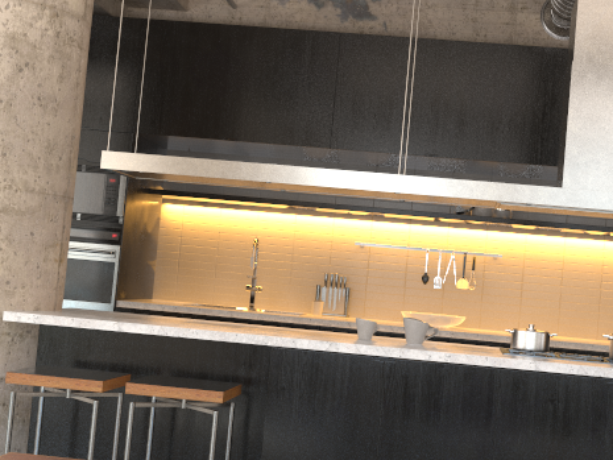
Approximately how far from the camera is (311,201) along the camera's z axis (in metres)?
9.41

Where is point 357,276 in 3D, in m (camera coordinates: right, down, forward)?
(0.41, 0.37, 9.33)

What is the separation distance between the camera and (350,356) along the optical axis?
5.54 metres

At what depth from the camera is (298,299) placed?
9.38 meters

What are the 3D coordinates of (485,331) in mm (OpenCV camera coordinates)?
(1355, 766, 8777)

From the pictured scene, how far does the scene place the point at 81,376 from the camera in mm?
5456

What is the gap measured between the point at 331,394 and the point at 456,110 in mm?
3323

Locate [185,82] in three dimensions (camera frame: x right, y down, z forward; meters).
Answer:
(-0.88, -1.08, 8.55)

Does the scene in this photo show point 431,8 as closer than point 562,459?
No

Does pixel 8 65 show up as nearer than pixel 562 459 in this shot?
No

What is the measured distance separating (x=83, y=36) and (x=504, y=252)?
13.7 ft

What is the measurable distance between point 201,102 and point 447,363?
3663 mm

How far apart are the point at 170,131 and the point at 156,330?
10.3ft

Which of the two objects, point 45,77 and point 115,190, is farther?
point 115,190

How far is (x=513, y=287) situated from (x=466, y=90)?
177cm

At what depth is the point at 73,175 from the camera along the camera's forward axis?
6.33m

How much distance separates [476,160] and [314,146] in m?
1.16

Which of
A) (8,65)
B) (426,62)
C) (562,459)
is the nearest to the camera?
(562,459)

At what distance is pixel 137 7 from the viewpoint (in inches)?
380

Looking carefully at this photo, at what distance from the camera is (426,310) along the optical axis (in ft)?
30.3

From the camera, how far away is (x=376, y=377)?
552 centimetres

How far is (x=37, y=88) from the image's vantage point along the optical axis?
600 centimetres

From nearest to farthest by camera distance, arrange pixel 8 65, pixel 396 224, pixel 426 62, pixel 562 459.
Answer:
pixel 562 459
pixel 8 65
pixel 426 62
pixel 396 224
